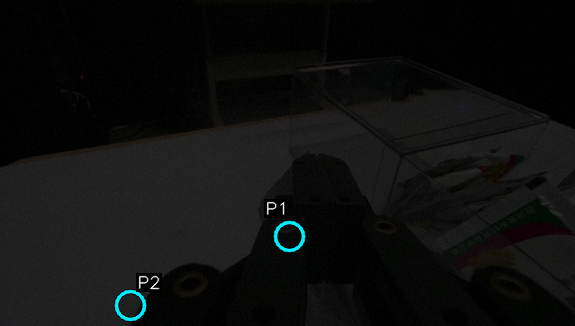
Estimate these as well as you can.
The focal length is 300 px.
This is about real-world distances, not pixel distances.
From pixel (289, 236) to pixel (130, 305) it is 0.255m.
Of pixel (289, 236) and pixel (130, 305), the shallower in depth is pixel (289, 236).
